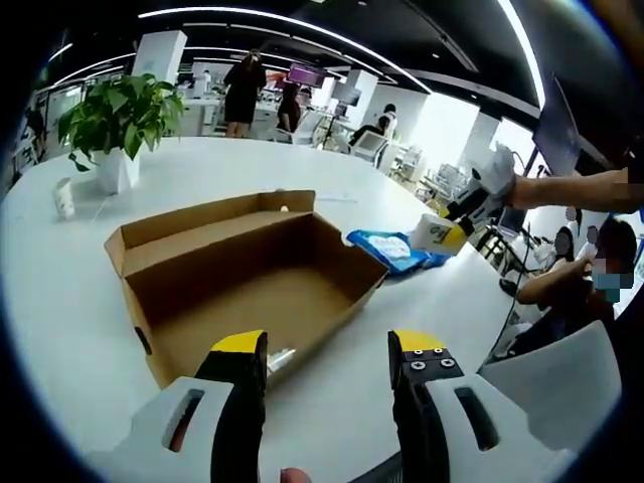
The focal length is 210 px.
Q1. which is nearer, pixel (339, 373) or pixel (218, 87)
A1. pixel (339, 373)

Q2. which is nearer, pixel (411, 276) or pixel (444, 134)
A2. pixel (411, 276)

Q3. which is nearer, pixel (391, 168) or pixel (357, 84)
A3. pixel (391, 168)

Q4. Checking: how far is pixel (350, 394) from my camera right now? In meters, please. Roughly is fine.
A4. 0.2 m

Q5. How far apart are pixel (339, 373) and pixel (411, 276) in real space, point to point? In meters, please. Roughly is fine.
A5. 0.3 m

